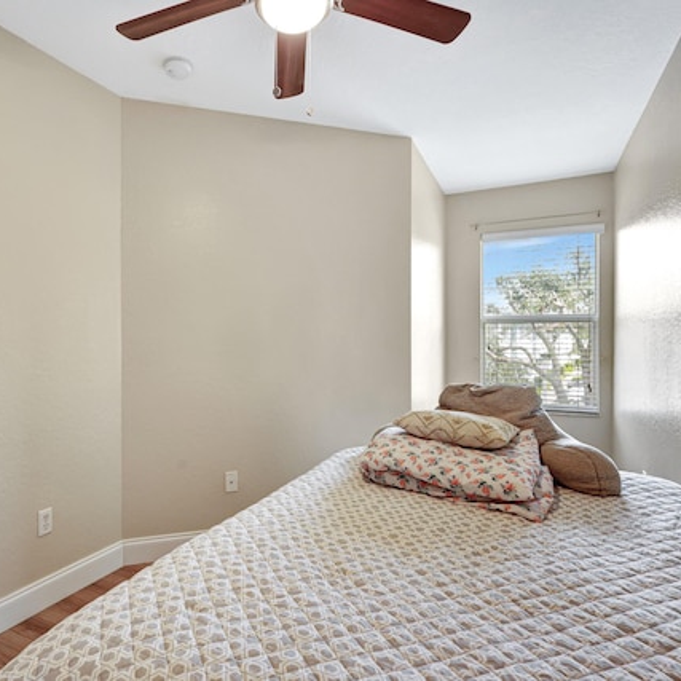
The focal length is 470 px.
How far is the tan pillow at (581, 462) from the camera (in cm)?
162.8
